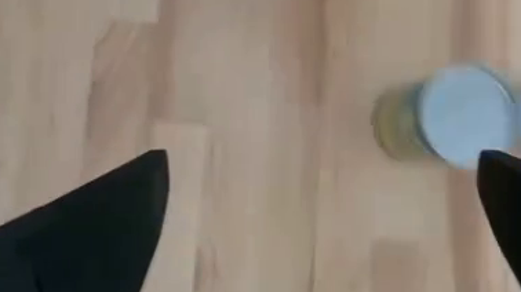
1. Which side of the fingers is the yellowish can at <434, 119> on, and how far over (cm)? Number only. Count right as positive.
+8.3
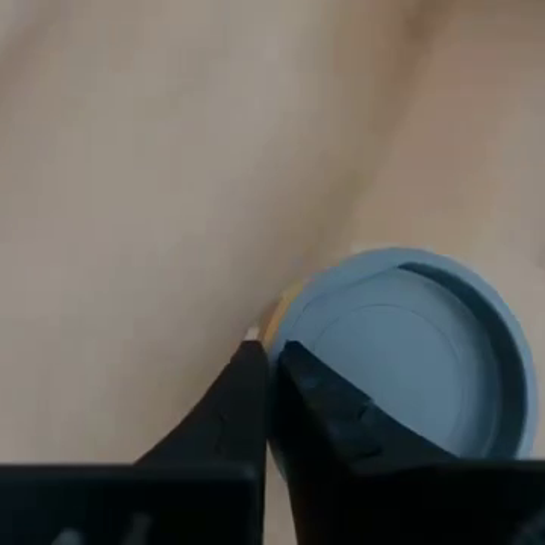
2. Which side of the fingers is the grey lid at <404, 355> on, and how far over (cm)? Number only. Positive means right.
+3.3
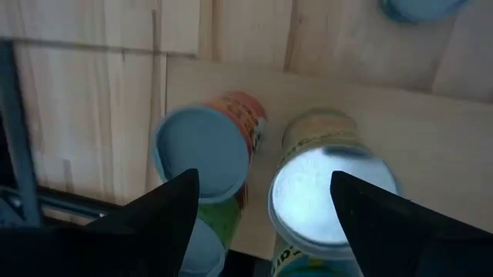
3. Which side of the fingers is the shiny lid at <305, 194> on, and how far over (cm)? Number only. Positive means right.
+2.1
